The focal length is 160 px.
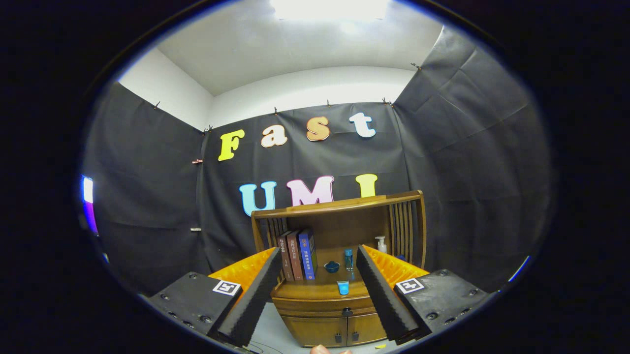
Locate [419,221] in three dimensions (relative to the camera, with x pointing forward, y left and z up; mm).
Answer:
(426, -320, -140)

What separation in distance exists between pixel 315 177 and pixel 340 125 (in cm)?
54.1

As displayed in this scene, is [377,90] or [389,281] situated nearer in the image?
[389,281]

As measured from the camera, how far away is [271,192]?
1122 mm

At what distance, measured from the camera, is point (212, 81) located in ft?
5.433

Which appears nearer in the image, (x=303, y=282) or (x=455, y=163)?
(x=303, y=282)

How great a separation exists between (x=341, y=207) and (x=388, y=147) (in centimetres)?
93.7

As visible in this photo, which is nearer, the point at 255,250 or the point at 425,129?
the point at 425,129

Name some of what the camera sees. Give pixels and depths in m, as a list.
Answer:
- curved wooden back rail (340,204): 0.464 m
- countertop (315,289): 0.503 m
- wooden cabinet (295,295): 0.458 m
- white pump bottle (380,243): 0.645 m
- blue cup (343,288): 0.461 m
- small blue bowl (331,266): 0.651 m

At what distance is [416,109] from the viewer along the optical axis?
0.960 meters

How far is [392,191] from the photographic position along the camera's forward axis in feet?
3.484

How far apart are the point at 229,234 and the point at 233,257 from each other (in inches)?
9.70

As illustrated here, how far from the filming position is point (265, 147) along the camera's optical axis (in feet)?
4.006

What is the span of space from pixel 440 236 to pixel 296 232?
901 millimetres

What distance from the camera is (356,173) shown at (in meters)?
1.108

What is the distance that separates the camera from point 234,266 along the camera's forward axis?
0.306ft

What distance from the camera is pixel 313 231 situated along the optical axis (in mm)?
781

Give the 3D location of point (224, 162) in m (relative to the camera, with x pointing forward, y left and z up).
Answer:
(1.212, 0.812, 0.211)
